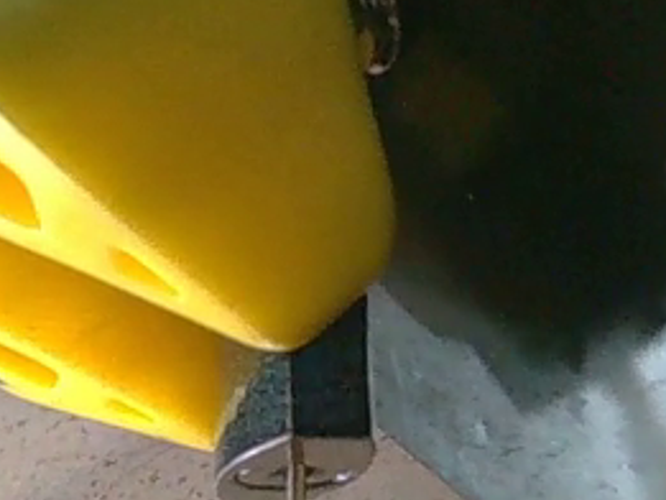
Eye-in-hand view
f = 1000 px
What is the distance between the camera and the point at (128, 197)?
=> That's 2.8in.
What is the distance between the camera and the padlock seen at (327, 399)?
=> That's 3.3in.
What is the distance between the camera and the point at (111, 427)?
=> That's 13.9in.
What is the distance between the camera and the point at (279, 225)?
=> That's 3.0in.
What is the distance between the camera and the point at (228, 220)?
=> That's 2.9in.
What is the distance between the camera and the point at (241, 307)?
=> That's 3.0in.
